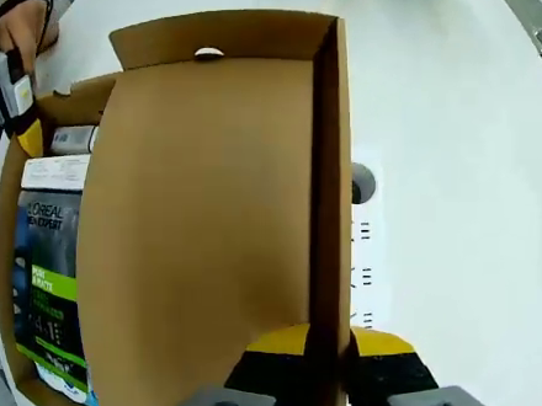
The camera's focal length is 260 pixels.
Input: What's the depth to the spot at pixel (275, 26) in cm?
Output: 13.4 centimetres
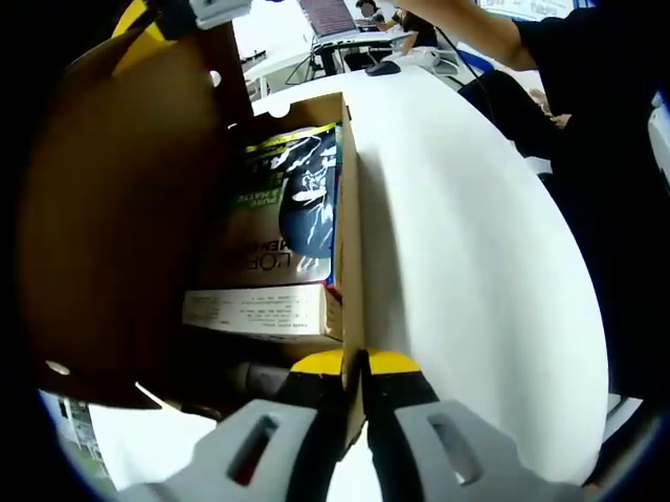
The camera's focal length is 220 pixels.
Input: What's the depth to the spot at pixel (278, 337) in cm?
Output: 11.7 centimetres
